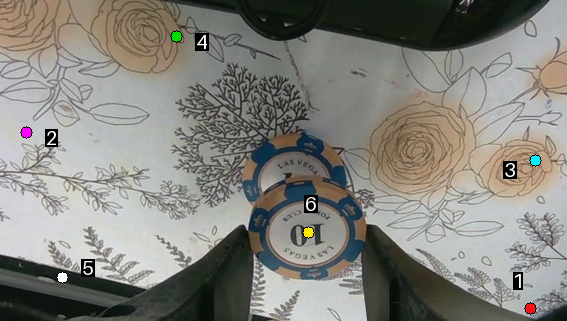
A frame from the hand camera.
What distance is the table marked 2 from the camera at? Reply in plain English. 6.1 inches or so.
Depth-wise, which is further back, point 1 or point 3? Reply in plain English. The farther one is point 1.
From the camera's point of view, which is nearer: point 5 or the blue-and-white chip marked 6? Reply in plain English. Pretty sure it's the blue-and-white chip marked 6.
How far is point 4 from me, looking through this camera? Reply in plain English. Looks like 5.4 inches.
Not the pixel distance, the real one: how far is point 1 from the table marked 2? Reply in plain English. I'd say 9.3 inches.
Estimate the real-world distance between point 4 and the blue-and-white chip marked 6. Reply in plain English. I'd say 3.0 inches.
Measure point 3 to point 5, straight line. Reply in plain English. About 8.3 inches.
